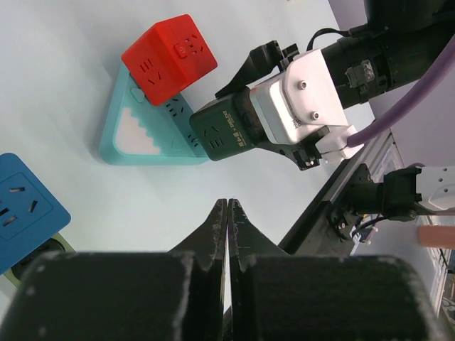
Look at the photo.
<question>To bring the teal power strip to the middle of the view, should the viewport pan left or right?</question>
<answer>left</answer>
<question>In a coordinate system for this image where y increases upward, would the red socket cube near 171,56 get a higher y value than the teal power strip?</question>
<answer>yes</answer>
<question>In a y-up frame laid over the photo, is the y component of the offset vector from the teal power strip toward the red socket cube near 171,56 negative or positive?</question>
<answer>positive</answer>
